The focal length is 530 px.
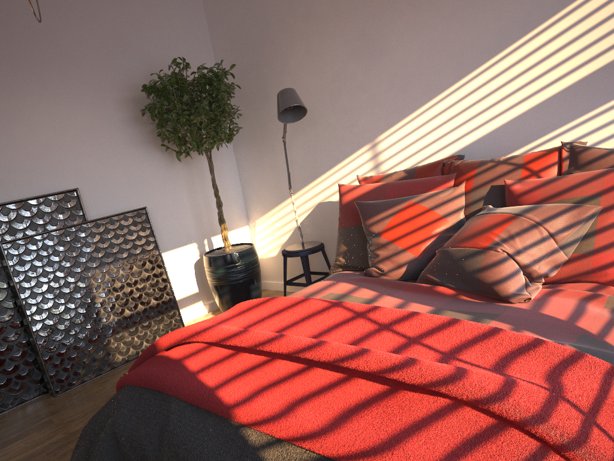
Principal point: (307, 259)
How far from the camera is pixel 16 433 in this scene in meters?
2.97

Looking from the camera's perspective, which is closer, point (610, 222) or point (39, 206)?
point (610, 222)

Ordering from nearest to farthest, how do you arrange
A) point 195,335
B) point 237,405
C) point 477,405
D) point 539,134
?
1. point 477,405
2. point 237,405
3. point 195,335
4. point 539,134

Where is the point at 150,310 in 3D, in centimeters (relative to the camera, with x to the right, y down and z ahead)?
(-114, 37, 388)

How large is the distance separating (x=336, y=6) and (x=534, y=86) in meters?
1.47

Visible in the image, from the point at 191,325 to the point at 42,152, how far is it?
6.78 feet

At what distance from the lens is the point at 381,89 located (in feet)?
11.7

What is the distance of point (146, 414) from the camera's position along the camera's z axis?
6.60 ft

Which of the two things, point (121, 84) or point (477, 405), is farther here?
point (121, 84)

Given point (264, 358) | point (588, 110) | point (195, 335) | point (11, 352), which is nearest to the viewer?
point (264, 358)

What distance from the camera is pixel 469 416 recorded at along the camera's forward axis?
4.45 ft

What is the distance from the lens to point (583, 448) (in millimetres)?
1191

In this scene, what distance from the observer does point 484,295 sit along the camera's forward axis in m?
2.21

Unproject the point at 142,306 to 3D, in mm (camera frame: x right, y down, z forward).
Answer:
(-1189, 337, 3837)

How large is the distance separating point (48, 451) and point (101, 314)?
1.11 metres

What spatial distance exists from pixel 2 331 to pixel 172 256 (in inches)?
54.0

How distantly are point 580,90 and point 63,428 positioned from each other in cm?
330

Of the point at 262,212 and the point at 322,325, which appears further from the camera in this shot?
the point at 262,212

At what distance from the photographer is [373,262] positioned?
9.22 ft

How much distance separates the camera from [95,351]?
357 centimetres

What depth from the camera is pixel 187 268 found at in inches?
173

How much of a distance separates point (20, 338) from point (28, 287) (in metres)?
0.33

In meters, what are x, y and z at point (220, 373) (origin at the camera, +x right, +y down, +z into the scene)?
(-0.32, 0.42, 1.95)
